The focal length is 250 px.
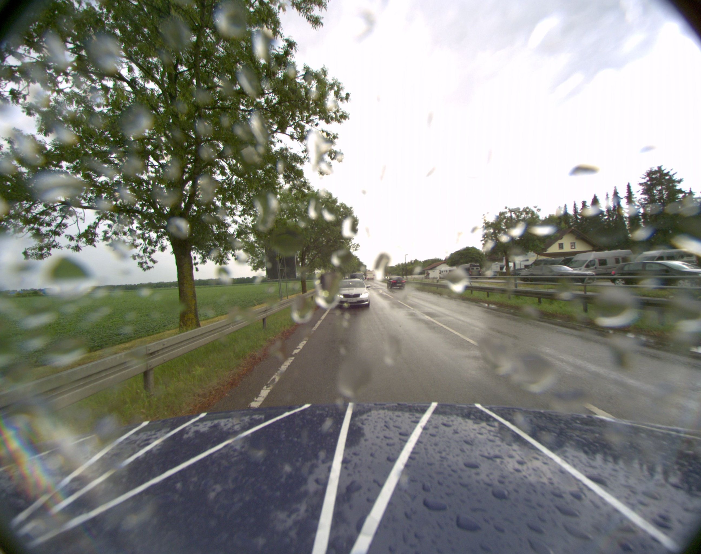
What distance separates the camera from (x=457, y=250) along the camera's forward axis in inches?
2193

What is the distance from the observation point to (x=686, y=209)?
39.1 metres

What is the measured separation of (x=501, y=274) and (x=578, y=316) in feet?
117

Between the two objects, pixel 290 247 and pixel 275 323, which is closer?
pixel 275 323

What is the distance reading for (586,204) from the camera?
51885 millimetres

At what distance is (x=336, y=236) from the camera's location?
2685 centimetres

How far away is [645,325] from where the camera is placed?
644cm

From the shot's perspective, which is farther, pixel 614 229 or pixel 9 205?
pixel 614 229

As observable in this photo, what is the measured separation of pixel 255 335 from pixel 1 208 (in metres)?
5.47

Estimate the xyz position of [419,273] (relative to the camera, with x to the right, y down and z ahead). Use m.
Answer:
(21.87, -2.00, 79.80)

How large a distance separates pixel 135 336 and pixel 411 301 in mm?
15608

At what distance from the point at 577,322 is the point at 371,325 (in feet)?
20.4

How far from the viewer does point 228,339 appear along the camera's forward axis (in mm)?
4882

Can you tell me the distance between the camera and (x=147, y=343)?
11.2 meters

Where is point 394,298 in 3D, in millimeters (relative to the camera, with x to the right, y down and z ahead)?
(3019, 1309, 17404)

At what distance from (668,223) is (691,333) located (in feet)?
189

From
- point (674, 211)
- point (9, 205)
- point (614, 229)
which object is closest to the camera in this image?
point (9, 205)

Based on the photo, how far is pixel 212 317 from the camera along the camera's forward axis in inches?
782

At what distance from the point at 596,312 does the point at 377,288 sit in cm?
2234

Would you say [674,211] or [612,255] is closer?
[612,255]

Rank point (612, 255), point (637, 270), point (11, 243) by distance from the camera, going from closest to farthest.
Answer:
point (11, 243) < point (637, 270) < point (612, 255)

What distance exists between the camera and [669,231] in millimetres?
40276

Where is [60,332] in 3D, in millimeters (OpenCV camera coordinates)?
(-18366, 3335, 15502)
